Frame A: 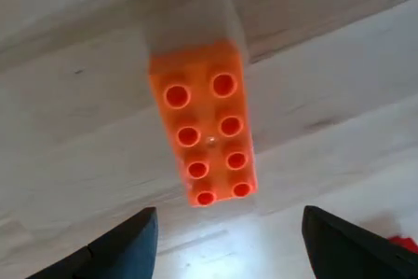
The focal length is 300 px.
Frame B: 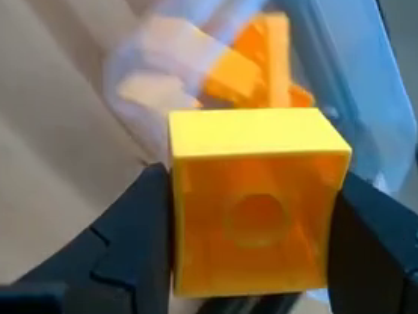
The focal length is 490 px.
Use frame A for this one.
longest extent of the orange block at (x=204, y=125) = 6 cm
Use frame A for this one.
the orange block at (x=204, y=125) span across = 3 cm
